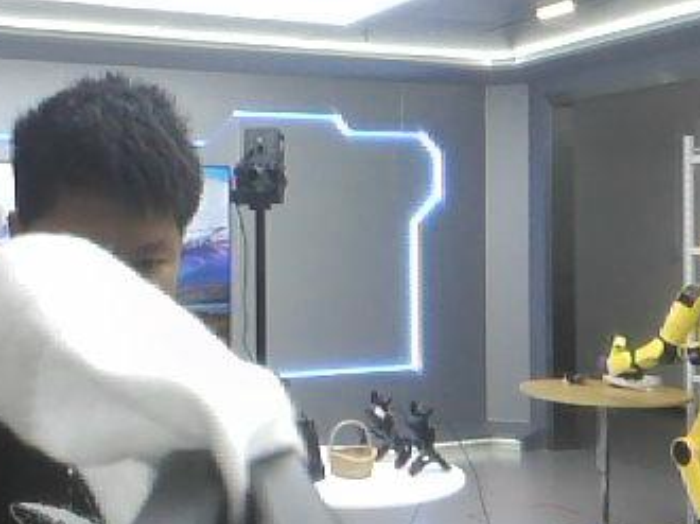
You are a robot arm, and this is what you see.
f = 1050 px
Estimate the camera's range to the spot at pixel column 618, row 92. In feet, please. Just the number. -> 21.6
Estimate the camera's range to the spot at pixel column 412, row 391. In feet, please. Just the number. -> 21.7
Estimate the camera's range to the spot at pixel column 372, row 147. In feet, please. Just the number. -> 22.5
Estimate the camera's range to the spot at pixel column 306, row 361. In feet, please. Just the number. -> 21.0
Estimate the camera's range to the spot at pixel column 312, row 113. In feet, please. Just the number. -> 22.1
